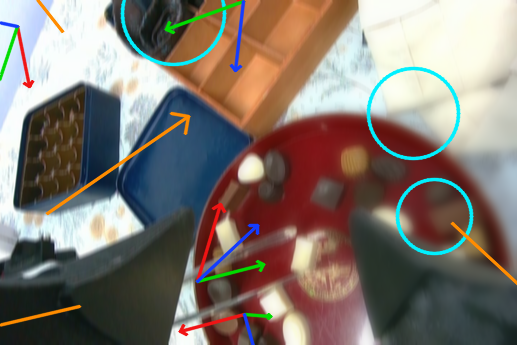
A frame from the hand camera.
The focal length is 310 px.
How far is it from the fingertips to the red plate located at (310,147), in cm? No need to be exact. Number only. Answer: 21
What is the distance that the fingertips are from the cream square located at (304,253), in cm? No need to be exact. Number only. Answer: 18
